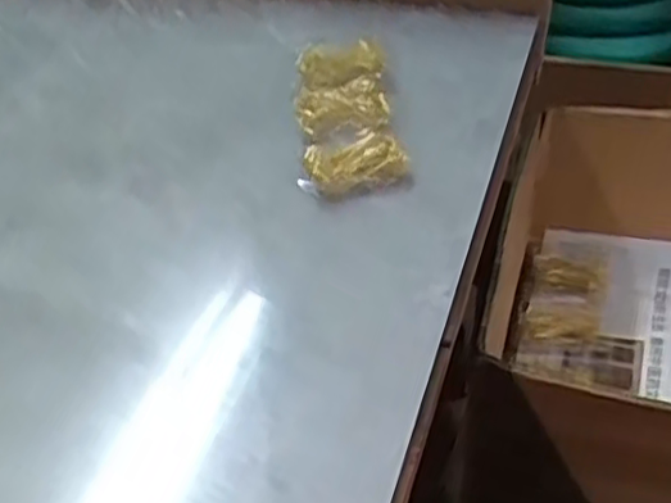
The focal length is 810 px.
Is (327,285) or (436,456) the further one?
(436,456)

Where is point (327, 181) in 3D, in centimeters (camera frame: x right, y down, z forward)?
(-0.5, -4.9, 57.2)

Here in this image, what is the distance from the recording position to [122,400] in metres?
0.44

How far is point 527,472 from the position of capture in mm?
616

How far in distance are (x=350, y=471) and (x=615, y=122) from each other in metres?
0.54

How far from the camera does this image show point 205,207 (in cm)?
57.9

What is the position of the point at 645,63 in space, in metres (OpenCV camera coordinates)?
(0.487, -0.295, 1.274)

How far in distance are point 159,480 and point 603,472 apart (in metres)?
0.34

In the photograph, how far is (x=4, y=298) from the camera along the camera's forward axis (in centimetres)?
50.9

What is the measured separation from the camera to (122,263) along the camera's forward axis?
1.760 feet

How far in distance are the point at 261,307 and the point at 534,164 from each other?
1.741 feet

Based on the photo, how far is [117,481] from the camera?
0.40m

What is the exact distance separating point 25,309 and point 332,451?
0.22 metres

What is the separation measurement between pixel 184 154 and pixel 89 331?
0.19 metres

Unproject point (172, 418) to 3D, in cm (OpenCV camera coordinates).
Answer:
(-8.6, 8.9, 42.7)

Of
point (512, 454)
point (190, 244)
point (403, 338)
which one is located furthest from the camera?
point (512, 454)

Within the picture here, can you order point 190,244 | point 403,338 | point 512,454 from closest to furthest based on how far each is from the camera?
1. point 403,338
2. point 190,244
3. point 512,454

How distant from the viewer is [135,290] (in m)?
0.52

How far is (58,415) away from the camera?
437 millimetres

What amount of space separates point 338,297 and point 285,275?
3.7 centimetres

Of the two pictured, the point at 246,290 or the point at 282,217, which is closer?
the point at 246,290

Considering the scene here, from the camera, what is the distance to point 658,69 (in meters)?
1.29

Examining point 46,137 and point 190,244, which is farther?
point 46,137
